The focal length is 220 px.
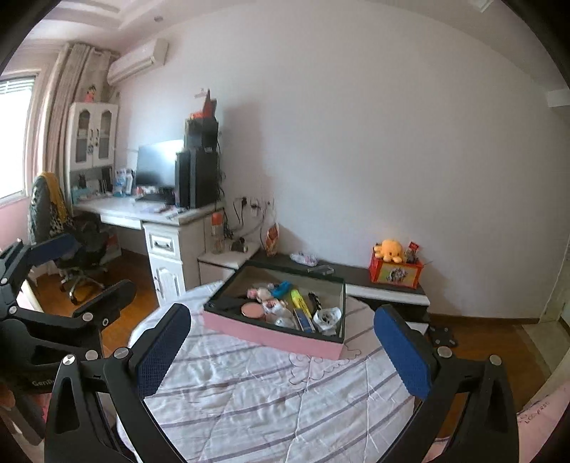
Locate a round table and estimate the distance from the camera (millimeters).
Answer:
(249, 392), 286 millimeters

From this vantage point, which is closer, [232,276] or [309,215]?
[232,276]

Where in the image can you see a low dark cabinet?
(356, 274)

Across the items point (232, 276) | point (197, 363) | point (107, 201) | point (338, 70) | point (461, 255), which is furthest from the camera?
point (107, 201)

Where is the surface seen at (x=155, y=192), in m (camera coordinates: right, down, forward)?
(-1.041, -0.424, 1.586)

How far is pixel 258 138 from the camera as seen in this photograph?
135.2 cm

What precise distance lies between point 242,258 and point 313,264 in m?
0.45

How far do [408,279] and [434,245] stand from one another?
0.36 meters

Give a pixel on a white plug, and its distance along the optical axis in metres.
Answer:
(326, 317), 0.422 metres

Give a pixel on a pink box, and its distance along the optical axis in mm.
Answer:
[271,337], 379 mm

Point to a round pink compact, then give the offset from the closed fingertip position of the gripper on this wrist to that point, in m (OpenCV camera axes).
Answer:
[252, 309], offset (-0.055, 0.090, 0.281)

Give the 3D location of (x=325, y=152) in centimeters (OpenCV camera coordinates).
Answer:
(28.5, -57.5, 128.4)

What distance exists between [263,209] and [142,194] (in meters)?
1.09

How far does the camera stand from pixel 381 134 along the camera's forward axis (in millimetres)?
1158

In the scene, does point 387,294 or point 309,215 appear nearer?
point 387,294

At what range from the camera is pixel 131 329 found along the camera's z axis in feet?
3.74

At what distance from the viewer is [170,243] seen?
44.35 inches

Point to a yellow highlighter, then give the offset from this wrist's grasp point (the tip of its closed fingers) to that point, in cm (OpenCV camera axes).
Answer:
(298, 297), offset (4.2, 9.3, 38.7)

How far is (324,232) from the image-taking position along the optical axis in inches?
57.00

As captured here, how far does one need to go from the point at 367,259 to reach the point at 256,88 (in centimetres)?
141.6

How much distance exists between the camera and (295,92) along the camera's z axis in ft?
3.92

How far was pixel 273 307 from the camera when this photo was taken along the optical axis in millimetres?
432

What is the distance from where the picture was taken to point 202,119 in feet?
3.71
